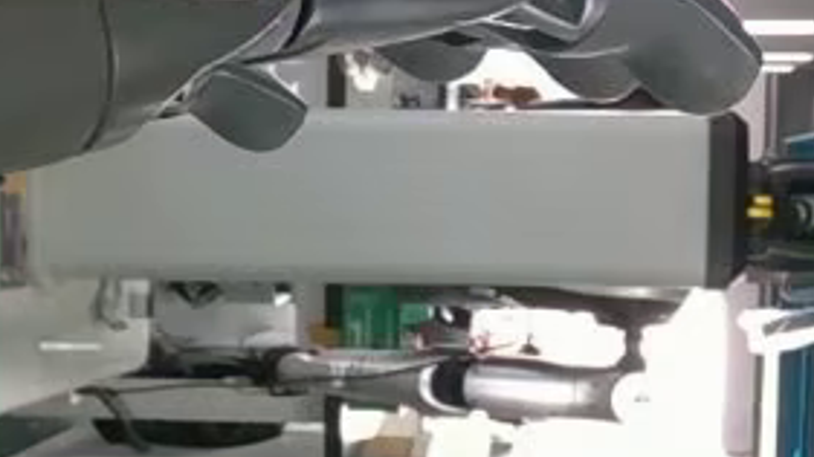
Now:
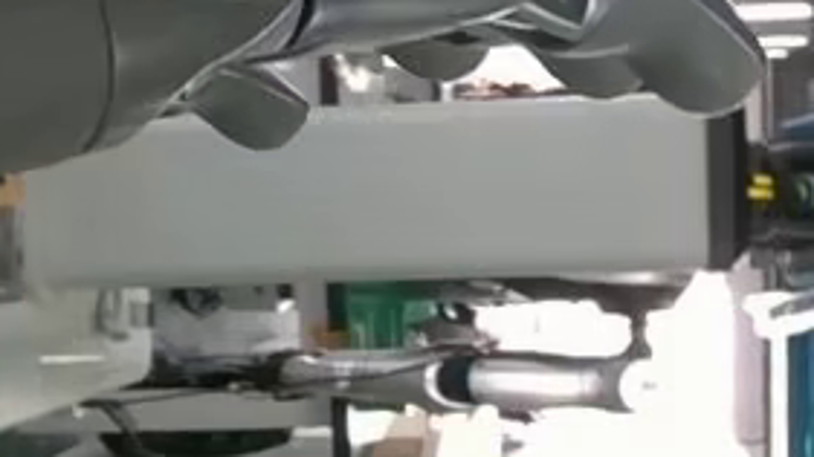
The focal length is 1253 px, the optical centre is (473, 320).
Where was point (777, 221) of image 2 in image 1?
[775, 241]
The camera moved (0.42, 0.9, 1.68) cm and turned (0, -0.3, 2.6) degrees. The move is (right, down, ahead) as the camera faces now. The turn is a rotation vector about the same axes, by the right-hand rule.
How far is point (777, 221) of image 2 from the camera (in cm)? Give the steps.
Match in image 1: (775, 241)
Lens distortion: small
Without the rotation = (775, 241) rotated by (0, 0.3, -2.6) degrees = (778, 227)
Parallax in y = 227 - 221 = 6 px, too small to triangulate
Depth ≈ 189.8 cm
